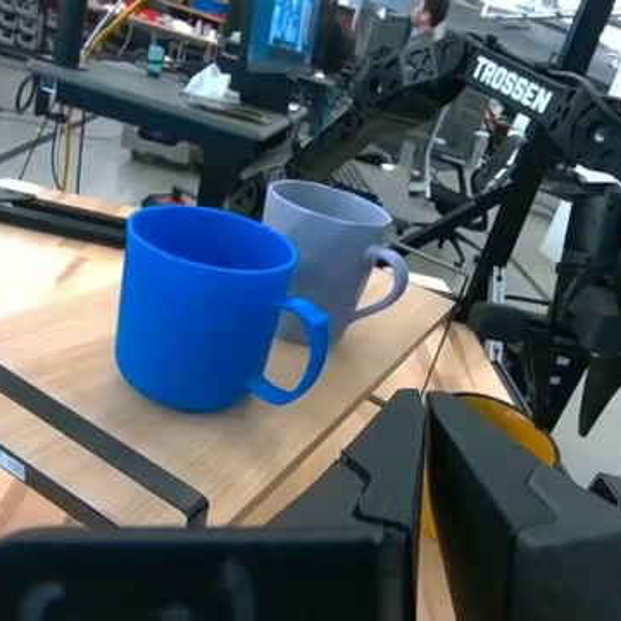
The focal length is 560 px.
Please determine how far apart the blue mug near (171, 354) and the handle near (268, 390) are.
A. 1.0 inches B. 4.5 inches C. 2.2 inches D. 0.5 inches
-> C.
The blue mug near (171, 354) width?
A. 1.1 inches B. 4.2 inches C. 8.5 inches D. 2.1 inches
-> B.
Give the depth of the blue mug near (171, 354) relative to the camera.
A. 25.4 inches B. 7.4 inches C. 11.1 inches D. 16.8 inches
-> C.
